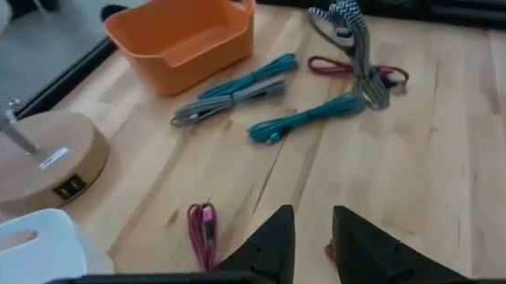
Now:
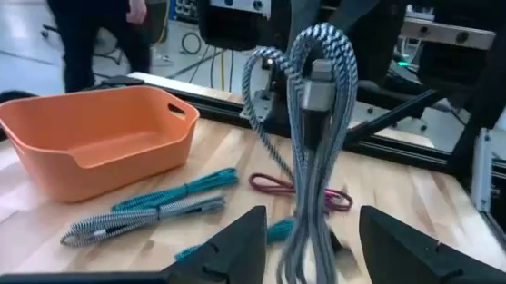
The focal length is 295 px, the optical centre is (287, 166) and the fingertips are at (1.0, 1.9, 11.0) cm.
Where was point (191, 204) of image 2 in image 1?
[257, 89]
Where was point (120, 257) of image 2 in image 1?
[210, 132]
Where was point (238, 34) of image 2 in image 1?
out of view
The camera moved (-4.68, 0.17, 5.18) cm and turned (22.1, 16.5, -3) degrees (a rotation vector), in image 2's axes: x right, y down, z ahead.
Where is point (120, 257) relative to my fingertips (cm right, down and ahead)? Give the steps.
Match in image 1: (210, 132)
Lens distortion: small, but there's too little parallax to triangulate reliably
Depth ≈ 28.7 cm
Right of the camera ≈ -16.5 cm
Down from the camera ≈ 9.0 cm
From the fingertips = (right, down, depth) − fingertips = (-16.5, 9.0, 28.7) − (1.0, 1.9, 11.0) = (-17.5, 7.1, 17.7) cm
If I closed now, would that point be between the fingertips? no
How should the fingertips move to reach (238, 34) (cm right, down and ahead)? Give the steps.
Match in image 1: out of view, so can't triangulate
Depth ≈ 20.3 cm
Right of the camera = (x − centre x) × depth / focal length = (238 − 287) × 20.3 / 295 = -3.4 cm
Down from the camera = (y − centre y) × depth / focal length = (34 − 166) × 20.3 / 295 = -9.1 cm
From the fingertips = (right, down, depth) − fingertips = (-3.4, -9.1, 20.3) − (1.0, 1.9, 11.0) = (-4.4, -11.0, 9.3) cm
If I closed now, would that point be between the fingertips? no
